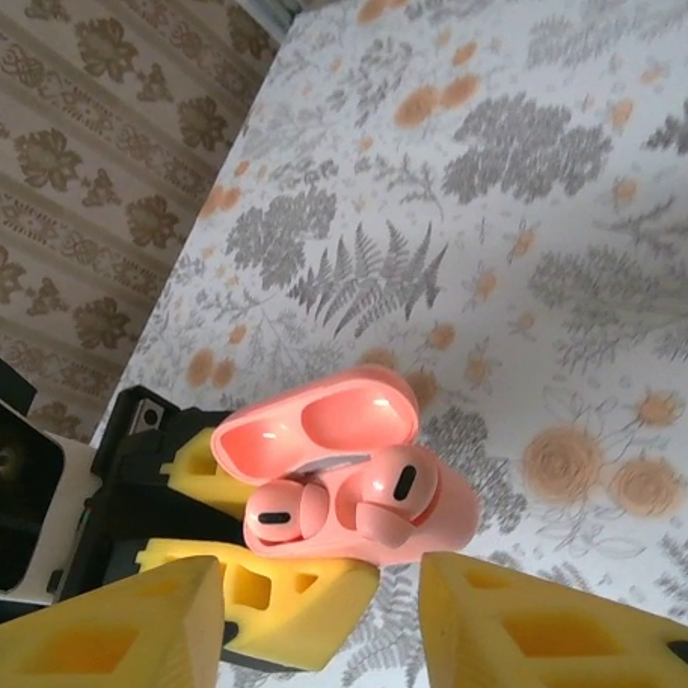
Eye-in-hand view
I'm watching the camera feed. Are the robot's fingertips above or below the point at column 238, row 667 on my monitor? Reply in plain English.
In the photo, the robot's fingertips are above the point at column 238, row 667.
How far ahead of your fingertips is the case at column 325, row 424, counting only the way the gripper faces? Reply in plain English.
To be level with the case at column 325, row 424, the gripper must still advance 5.2 centimetres.
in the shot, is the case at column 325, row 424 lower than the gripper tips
No.
